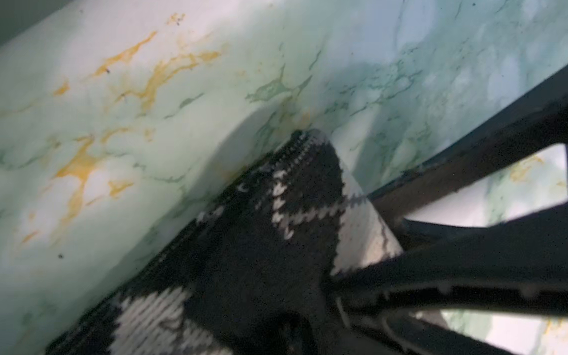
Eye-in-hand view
Could you work out the distance between the point at [264, 208] and the point at [288, 308], in centimeters?
2.6
From this vantage point, how far off is the point at [471, 215], in centimeters?
13.3
Estimate the camera's range to the point at [140, 312]. Use centimeters.
8.6
distance from camera to the point at [201, 97], in centimeters?
9.6
Compute the norm of the vector from the point at [471, 215] to the point at [140, 312]. Use centimeters.
12.0
